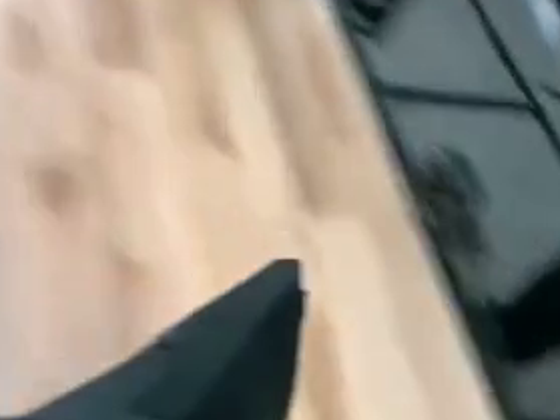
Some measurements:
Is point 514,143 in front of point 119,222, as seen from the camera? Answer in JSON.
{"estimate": false}
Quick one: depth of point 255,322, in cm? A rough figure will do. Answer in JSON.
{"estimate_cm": 8}
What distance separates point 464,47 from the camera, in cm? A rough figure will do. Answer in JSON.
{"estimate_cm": 213}
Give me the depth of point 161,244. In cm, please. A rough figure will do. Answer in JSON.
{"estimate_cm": 41}
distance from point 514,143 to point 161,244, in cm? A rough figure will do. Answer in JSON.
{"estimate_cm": 172}
